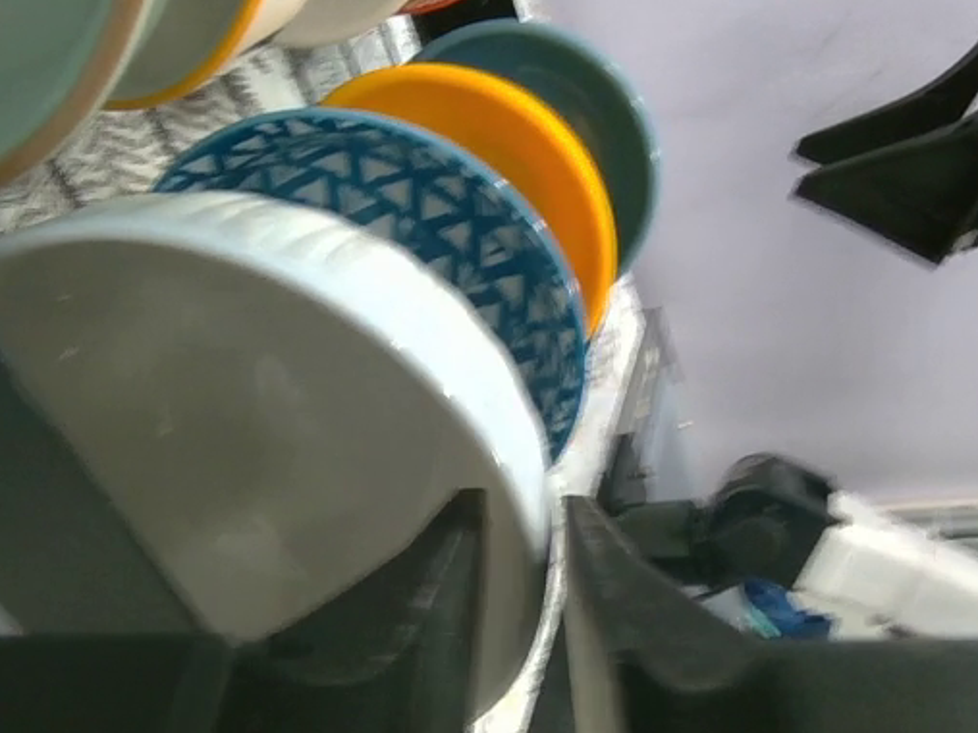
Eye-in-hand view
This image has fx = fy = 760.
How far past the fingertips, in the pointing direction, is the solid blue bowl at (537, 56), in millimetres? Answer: The fingertips would come level with the solid blue bowl at (537, 56) after a forward move of 198 mm.
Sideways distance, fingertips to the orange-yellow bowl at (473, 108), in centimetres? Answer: The off-center distance of the orange-yellow bowl at (473, 108) from the gripper centerline is 1.5 cm to the left.
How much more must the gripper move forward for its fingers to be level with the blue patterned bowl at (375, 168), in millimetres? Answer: Projected onto the approach axis, the distance from the fingertips to the blue patterned bowl at (375, 168) comes to 77 mm.
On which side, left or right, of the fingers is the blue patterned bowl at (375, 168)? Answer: From the hand's current position, the blue patterned bowl at (375, 168) is to the left.
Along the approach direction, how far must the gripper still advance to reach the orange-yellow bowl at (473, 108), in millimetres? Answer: In the gripper's forward direction, the gap from the tips to the orange-yellow bowl at (473, 108) measures 123 mm.
